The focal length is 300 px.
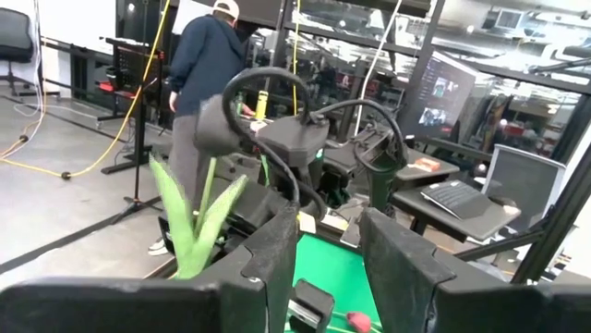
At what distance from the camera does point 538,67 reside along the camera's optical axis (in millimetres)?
3097

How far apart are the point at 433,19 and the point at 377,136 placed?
3.174 m

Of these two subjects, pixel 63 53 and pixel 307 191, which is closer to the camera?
pixel 307 191

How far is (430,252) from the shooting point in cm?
7.1

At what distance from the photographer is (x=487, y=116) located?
331.5 cm

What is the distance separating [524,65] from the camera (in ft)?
10.416

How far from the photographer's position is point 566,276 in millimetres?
2656

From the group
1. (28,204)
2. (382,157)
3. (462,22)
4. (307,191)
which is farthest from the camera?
(462,22)

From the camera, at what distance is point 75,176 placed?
2457 mm

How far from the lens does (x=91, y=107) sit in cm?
399.4

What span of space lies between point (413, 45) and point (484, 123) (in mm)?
1191

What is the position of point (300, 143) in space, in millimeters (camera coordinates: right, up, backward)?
(2, 24, -285)

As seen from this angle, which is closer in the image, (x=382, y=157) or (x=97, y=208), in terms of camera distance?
(x=382, y=157)

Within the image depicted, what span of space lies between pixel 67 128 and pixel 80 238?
2164mm

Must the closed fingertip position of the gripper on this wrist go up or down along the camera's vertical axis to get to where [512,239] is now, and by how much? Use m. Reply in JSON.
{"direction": "down", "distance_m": 0.143}

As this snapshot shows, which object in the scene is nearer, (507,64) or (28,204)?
(28,204)

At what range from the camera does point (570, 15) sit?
2.970 meters

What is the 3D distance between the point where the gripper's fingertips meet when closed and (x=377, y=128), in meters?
0.450

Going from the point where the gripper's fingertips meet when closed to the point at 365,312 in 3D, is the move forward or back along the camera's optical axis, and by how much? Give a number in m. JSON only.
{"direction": "forward", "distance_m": 0.516}

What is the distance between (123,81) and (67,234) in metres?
1.168

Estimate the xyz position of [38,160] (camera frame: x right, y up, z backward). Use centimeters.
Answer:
(-223.8, 7.7, -254.7)

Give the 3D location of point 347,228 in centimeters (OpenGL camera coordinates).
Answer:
(15.1, -18.1, -91.1)

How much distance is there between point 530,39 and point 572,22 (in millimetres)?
351

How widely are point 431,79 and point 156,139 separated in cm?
333.3

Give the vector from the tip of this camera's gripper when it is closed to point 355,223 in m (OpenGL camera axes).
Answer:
(0.174, -0.153, -0.845)

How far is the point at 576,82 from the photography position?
287.5 centimetres

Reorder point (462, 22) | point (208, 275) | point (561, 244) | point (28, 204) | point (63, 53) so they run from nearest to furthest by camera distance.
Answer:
point (208, 275)
point (561, 244)
point (28, 204)
point (462, 22)
point (63, 53)
